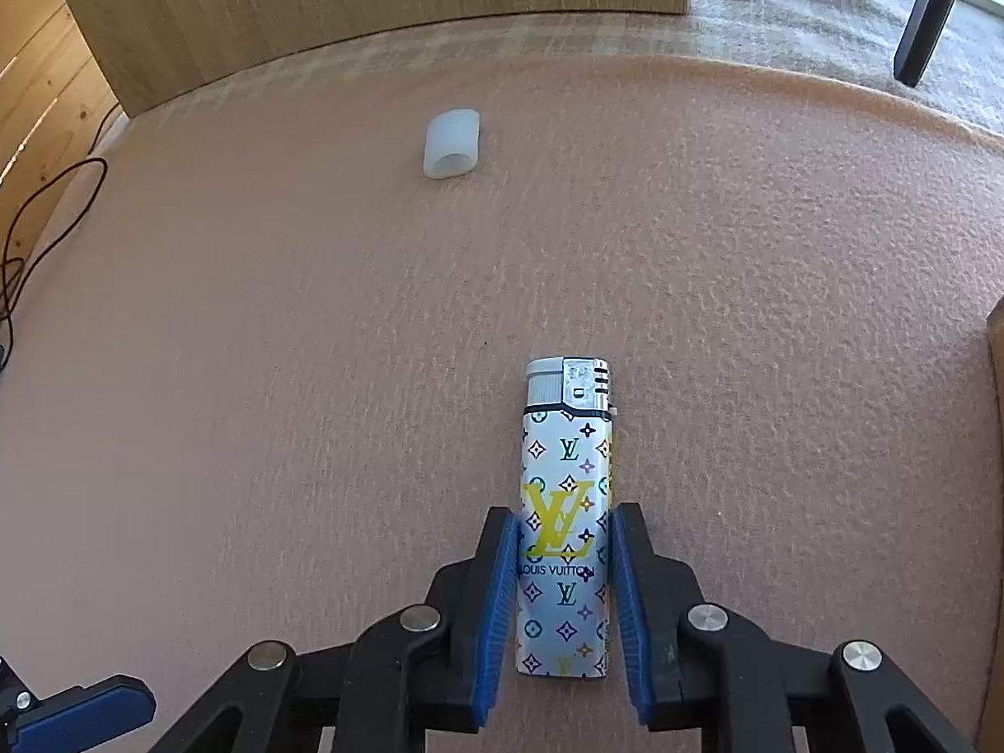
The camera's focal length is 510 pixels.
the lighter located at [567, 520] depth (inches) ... 4.7
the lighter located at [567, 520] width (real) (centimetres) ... 2.1
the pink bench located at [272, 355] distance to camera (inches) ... 6.7
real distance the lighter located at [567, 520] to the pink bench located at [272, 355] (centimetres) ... 12.9
